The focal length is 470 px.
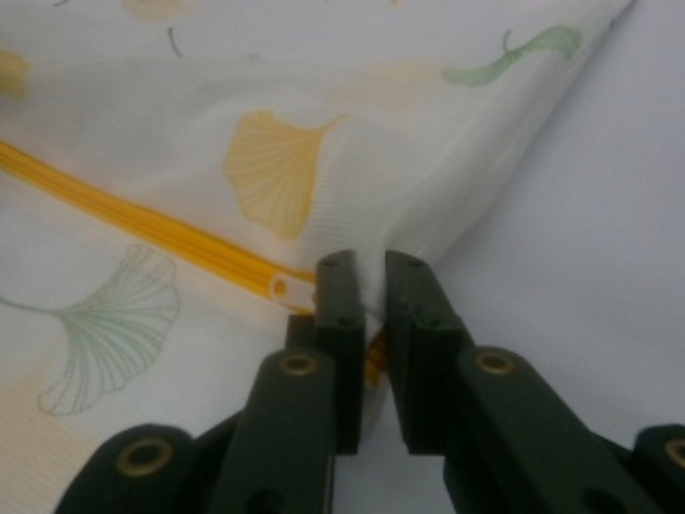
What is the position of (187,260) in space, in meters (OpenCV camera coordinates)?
(-0.048, 0.001, 0.142)

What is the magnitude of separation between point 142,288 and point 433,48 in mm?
163

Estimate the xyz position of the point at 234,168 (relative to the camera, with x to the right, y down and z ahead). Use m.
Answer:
(-0.038, -0.031, 0.161)

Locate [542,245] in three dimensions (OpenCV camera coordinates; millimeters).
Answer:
(66, -4, 157)

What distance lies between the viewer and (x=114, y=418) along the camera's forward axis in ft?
0.330

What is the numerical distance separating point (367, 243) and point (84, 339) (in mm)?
78

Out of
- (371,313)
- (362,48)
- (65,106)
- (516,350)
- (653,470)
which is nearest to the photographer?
(653,470)

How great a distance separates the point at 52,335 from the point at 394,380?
3.71 inches

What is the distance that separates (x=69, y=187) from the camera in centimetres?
16.6

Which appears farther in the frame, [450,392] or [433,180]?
[433,180]

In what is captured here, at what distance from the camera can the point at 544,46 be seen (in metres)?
0.201

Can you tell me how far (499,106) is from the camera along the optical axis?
179mm

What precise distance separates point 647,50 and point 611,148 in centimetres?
6.8

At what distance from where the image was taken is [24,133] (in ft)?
0.584

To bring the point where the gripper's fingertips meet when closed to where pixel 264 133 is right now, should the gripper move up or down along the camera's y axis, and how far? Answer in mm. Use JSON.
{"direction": "up", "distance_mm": 51}

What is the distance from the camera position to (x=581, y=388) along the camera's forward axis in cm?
13.4

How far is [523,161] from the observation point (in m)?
0.177

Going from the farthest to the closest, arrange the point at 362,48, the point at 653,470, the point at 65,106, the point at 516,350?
the point at 362,48 → the point at 65,106 → the point at 516,350 → the point at 653,470

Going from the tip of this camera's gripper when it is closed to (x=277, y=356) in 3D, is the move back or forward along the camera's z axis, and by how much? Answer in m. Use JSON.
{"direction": "back", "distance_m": 0.042}

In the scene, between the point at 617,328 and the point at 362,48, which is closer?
the point at 617,328

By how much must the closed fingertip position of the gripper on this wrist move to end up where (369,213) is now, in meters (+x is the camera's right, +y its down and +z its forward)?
(0.003, -0.019, 0.017)

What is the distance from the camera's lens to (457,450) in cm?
7.1

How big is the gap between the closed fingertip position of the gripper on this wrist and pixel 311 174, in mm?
52

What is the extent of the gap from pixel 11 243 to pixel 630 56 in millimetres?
260

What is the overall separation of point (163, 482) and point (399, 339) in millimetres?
46

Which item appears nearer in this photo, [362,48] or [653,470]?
[653,470]

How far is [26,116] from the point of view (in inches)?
7.08
